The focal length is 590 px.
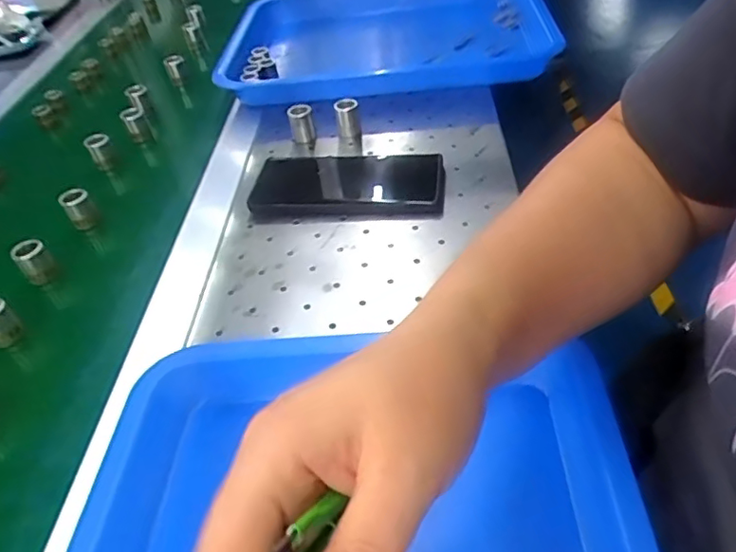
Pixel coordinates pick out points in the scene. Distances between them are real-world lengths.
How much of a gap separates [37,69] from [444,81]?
29.73 inches

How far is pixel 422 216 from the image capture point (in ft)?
1.544

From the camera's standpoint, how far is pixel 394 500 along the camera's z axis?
161mm

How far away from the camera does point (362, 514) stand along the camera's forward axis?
0.521 feet

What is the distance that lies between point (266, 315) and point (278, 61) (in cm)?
43.1

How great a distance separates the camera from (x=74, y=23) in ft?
4.102

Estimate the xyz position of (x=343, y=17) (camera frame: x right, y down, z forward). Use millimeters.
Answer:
(-33, -360, 820)

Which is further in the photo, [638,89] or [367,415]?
[638,89]

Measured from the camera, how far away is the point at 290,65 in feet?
2.446

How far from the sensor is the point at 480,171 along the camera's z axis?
1.659 ft

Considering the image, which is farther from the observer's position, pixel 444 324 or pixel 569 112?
pixel 569 112

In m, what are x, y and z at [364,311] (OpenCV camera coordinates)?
(-0.002, 0.025, 0.407)

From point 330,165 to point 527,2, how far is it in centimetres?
40.3

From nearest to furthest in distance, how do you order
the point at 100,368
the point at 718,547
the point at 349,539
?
the point at 349,539
the point at 718,547
the point at 100,368

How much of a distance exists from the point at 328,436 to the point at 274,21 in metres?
0.797

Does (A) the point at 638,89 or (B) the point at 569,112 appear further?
(B) the point at 569,112

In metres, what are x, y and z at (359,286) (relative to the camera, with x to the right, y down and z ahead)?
(-0.005, 0.008, 0.424)

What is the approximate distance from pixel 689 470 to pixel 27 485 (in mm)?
362

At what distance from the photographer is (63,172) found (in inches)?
26.60

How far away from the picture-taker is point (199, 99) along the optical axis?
766mm

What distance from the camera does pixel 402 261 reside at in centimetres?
43.7

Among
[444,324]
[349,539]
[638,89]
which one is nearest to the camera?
[349,539]

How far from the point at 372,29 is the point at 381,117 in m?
0.252
